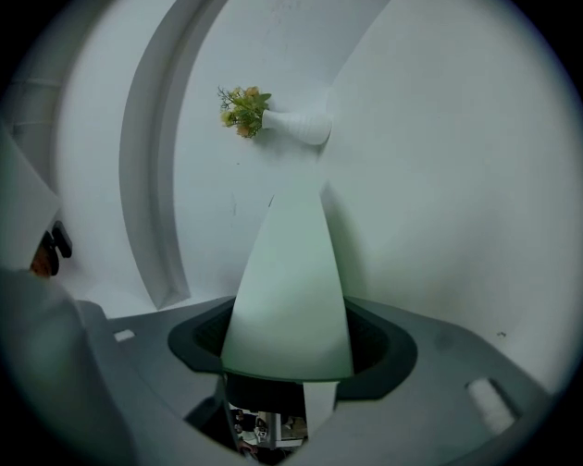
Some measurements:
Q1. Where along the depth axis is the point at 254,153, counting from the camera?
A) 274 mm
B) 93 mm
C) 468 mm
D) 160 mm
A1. C

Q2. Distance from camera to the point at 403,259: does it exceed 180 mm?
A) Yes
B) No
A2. B

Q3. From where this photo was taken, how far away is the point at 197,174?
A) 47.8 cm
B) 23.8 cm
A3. A

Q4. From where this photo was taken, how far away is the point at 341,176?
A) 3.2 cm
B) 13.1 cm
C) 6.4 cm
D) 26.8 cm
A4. D

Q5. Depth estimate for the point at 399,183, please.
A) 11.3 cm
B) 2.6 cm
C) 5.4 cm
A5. A

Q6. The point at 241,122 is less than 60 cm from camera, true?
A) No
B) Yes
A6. B

